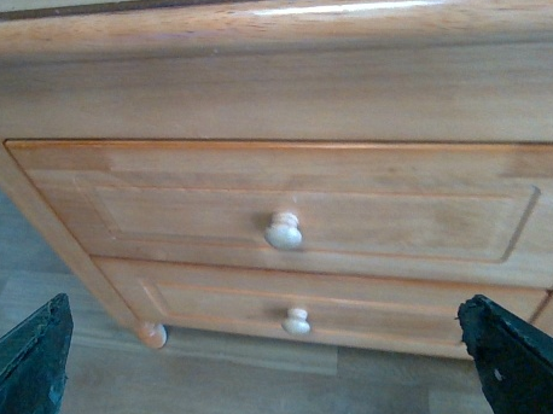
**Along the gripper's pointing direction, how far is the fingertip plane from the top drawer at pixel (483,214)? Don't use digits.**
one hundred sixty-six millimetres

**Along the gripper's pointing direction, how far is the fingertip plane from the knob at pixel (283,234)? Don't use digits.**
one hundred eighty-three millimetres

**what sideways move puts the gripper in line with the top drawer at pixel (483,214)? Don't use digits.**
right by one hundred forty-seven millimetres

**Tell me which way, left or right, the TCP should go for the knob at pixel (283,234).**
right

